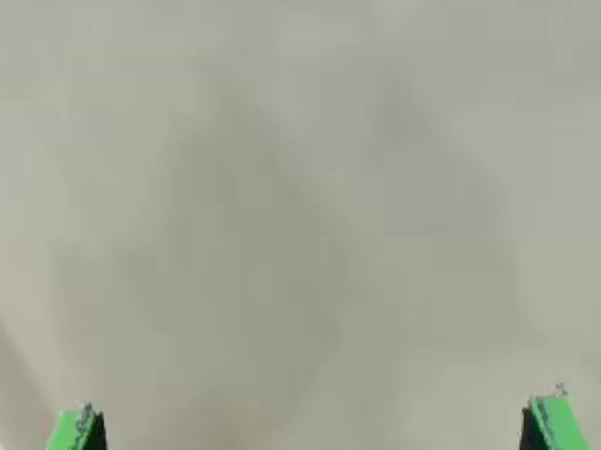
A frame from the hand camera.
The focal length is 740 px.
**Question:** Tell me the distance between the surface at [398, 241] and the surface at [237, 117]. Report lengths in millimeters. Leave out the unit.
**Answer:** 71

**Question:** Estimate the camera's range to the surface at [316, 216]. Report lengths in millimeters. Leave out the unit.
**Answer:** 250

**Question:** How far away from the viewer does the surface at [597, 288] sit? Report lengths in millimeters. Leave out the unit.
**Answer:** 234

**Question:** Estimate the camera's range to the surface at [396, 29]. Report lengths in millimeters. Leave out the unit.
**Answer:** 253

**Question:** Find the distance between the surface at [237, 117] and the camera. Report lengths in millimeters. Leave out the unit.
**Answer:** 257

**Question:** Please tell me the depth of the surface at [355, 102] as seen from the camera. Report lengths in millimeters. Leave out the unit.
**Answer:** 252

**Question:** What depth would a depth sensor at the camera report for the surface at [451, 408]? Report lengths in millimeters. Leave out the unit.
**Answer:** 236

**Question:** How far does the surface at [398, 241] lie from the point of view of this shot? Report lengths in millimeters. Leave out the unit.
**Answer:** 245

